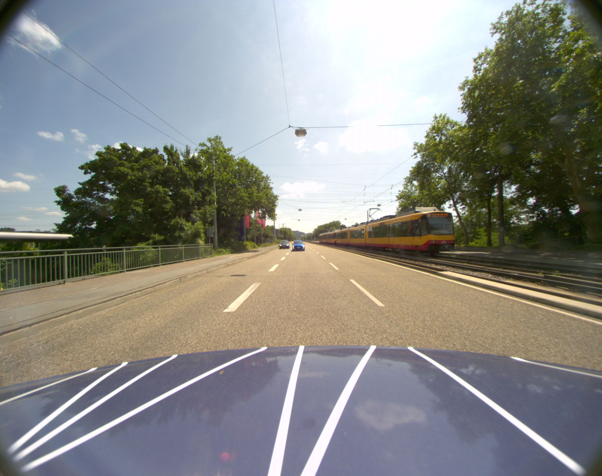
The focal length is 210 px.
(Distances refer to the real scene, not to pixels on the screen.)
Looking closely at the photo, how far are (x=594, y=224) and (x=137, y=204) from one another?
35716mm

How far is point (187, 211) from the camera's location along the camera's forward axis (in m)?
23.5

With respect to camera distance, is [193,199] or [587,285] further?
[193,199]

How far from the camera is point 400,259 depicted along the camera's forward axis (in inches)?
642

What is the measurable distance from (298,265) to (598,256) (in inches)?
757

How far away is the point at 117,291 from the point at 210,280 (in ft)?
10.00

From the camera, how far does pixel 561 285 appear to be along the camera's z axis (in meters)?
6.43

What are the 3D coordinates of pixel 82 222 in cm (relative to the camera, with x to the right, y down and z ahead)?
(-1924, -159, 1847)

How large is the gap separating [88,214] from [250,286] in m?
24.1

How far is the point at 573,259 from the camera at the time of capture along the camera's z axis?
13.4 m

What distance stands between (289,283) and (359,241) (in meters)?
25.2

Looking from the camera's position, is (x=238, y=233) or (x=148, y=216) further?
(x=238, y=233)

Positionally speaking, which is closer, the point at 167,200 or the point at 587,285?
the point at 587,285

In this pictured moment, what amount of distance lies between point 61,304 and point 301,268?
8900 mm

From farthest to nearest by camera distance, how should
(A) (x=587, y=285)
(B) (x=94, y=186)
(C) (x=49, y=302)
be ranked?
(B) (x=94, y=186) > (A) (x=587, y=285) > (C) (x=49, y=302)

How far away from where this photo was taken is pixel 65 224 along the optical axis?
59.1 feet

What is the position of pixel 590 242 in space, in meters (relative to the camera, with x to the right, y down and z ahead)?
(22.38, 0.18, 16.40)

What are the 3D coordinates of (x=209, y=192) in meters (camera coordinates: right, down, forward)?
(-9.84, -5.02, 22.40)

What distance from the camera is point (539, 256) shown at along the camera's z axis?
1600 centimetres

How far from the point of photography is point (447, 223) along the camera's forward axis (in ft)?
44.6

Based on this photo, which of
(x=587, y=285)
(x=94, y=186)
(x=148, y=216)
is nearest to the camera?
(x=587, y=285)

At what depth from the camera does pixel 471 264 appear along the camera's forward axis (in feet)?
42.2

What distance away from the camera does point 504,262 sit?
12091 mm
